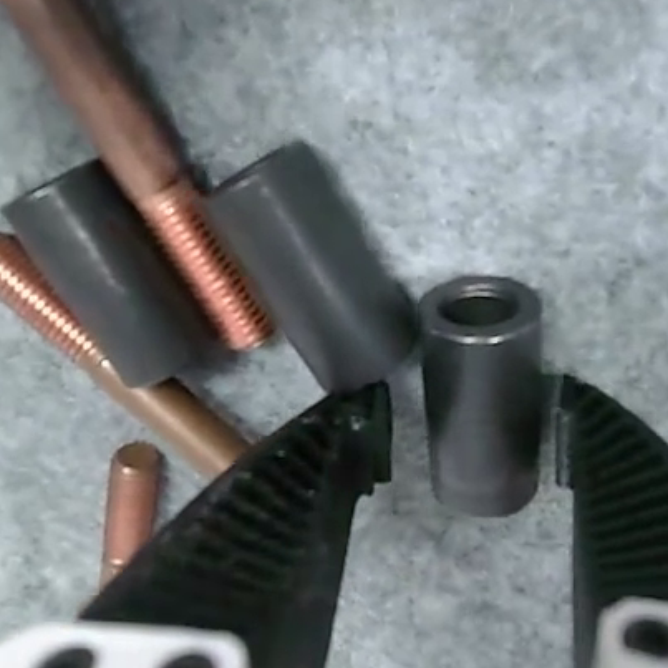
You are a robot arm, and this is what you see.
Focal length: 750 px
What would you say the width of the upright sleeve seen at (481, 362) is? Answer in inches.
Close to 0.8 inches.
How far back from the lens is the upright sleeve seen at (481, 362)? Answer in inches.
The camera is 4.4 inches from the upright sleeve seen at (481, 362).
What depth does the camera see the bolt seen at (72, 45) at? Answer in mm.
Roughly 103 millimetres from the viewpoint.
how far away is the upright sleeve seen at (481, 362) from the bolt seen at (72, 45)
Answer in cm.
About 7.2 centimetres, straight-line.
